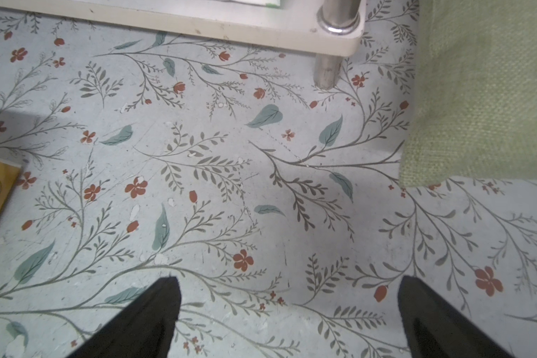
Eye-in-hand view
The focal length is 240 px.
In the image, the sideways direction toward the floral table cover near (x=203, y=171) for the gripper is left.
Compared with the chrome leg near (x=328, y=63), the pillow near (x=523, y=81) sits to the right in the photo.
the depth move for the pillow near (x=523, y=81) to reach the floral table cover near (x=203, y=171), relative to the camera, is farther
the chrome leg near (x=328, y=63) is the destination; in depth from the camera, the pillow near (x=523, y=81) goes farther
